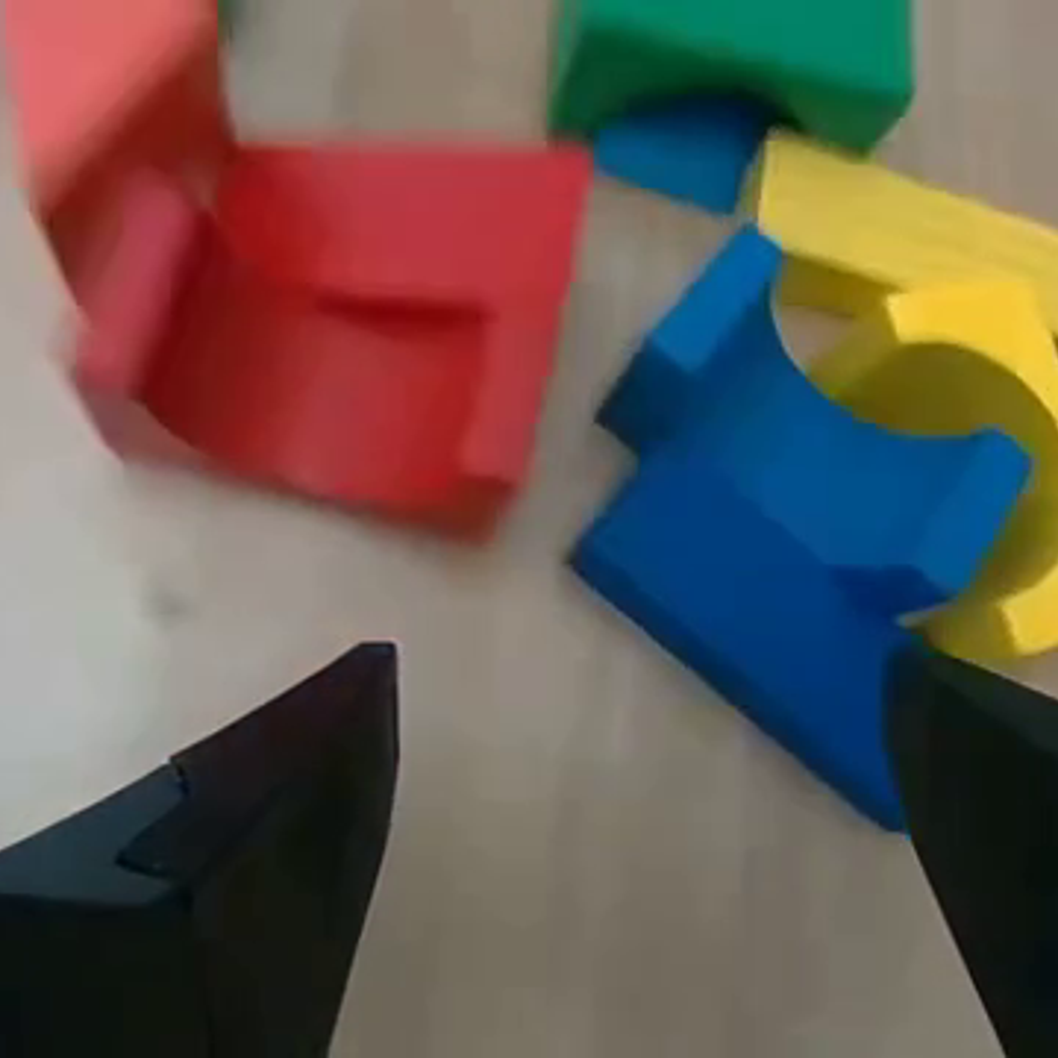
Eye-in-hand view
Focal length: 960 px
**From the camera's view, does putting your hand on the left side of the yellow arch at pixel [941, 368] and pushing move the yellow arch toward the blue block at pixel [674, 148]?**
No

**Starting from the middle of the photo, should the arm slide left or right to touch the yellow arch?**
Right

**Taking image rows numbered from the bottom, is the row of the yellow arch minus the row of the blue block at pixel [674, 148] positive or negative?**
Negative

